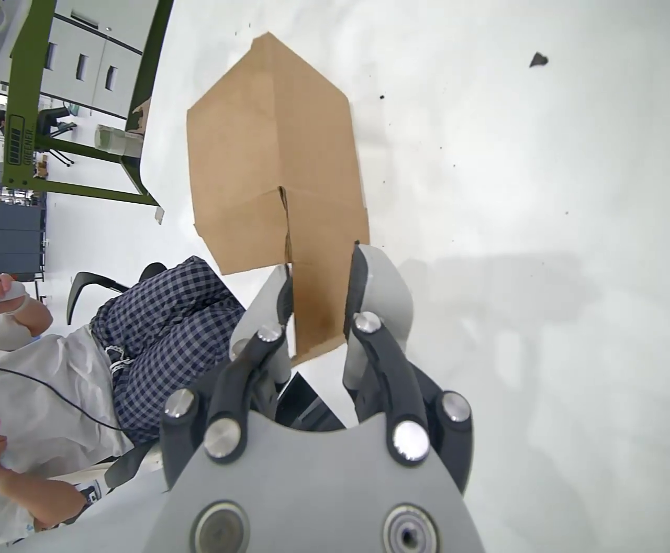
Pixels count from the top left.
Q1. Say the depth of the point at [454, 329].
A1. ~5.9 inches

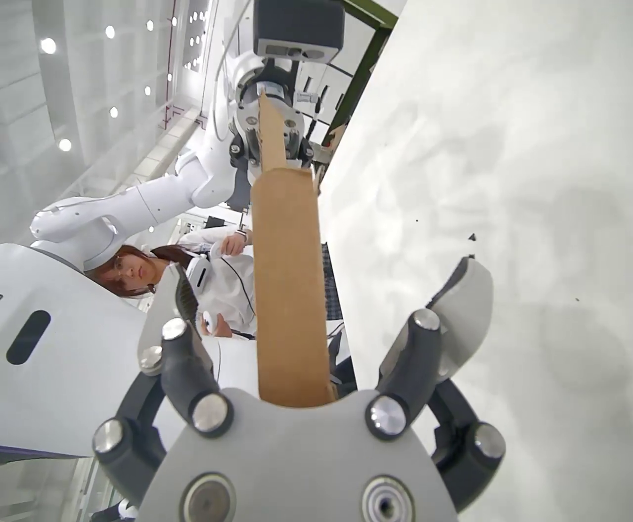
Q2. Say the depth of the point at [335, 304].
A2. ~32.0 inches

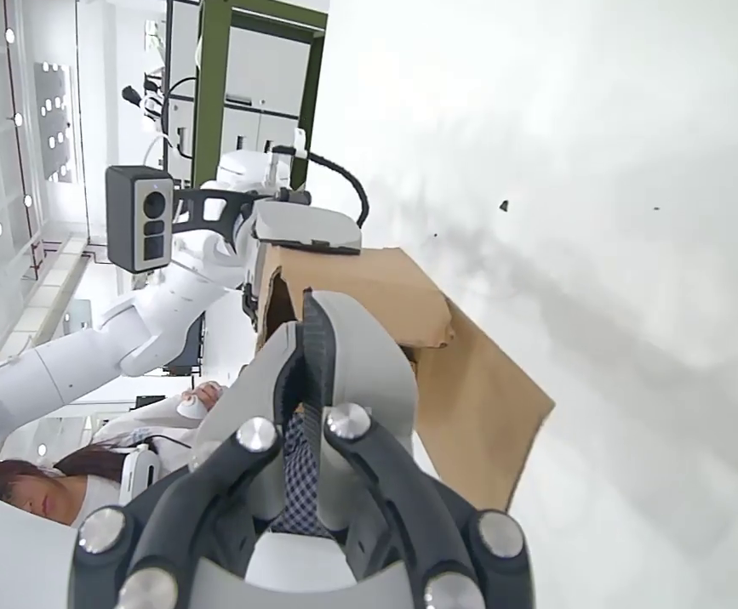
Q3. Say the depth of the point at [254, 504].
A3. ~3.1 inches

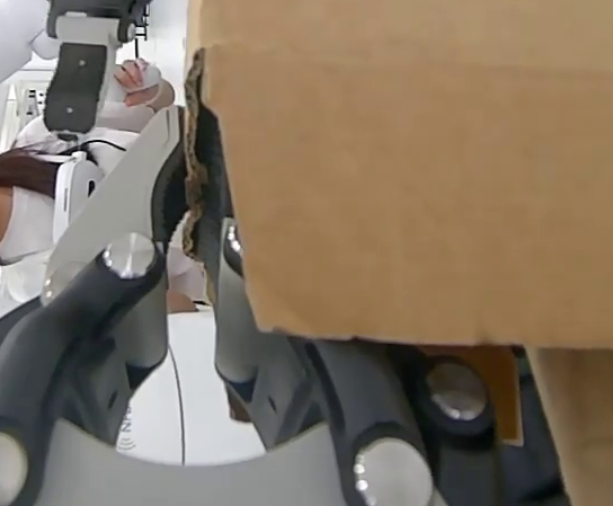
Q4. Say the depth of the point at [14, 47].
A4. ~17.4 inches

